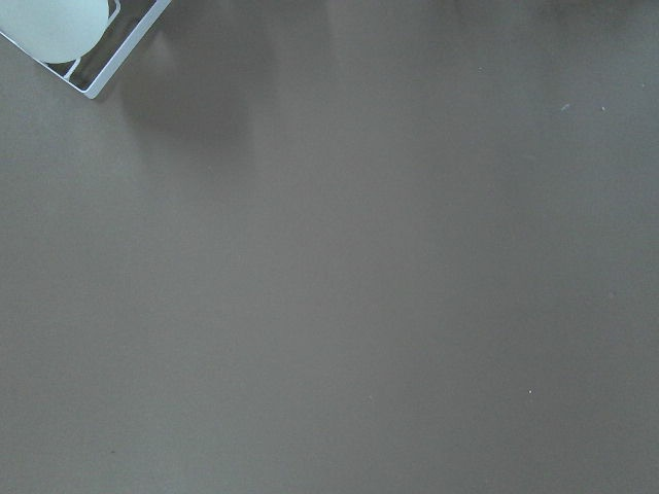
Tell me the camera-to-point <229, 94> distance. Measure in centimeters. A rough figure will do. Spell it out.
forty-two centimetres

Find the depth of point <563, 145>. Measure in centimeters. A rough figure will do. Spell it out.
forty-one centimetres

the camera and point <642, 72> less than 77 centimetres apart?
yep

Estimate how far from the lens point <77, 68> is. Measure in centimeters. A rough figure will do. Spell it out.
forty-two centimetres

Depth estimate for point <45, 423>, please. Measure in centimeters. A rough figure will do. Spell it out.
forty centimetres

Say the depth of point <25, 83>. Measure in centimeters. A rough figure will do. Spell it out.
forty-three centimetres

